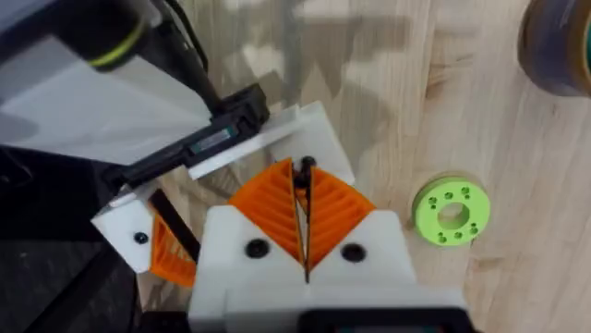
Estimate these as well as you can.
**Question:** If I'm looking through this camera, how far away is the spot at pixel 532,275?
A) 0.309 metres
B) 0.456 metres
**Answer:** B) 0.456 metres

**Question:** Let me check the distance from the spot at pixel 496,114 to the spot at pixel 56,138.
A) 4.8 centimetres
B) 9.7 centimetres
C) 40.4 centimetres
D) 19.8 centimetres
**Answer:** C) 40.4 centimetres

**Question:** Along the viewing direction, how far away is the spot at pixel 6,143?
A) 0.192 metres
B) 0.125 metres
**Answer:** B) 0.125 metres

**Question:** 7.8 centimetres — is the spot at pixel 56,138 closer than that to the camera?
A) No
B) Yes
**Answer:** A) No

